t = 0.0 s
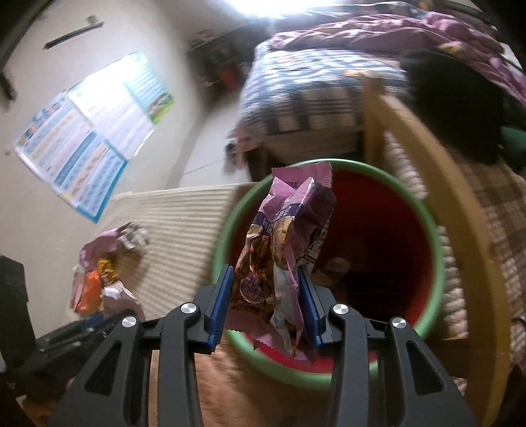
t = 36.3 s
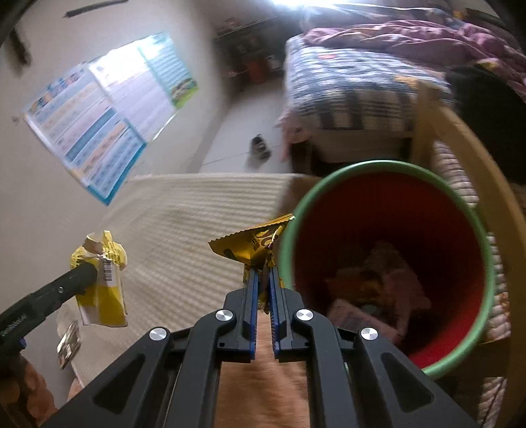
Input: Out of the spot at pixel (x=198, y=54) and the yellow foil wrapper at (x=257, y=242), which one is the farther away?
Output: spot at pixel (x=198, y=54)
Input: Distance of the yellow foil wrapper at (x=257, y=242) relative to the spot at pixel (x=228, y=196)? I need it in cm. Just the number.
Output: 23.0
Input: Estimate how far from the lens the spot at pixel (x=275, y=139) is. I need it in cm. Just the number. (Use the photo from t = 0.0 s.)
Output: 37.4
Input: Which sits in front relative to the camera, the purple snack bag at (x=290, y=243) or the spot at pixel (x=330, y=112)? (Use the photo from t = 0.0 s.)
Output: purple snack bag at (x=290, y=243)
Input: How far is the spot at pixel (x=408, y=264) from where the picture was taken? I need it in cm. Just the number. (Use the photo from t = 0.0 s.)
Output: 20.6
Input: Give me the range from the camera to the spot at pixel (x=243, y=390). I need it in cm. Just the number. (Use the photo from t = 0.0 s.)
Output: 13.6
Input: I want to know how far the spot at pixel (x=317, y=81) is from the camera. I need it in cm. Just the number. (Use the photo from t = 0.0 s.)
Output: 34.3
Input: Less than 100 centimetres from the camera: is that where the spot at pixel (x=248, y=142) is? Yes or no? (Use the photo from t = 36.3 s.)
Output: no
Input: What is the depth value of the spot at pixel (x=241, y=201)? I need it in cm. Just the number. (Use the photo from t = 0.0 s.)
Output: 25.3
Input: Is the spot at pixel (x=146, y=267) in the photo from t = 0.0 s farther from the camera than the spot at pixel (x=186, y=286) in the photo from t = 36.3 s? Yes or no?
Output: yes
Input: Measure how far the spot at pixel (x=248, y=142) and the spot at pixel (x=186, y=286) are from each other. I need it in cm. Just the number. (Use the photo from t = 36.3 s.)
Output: 117.8
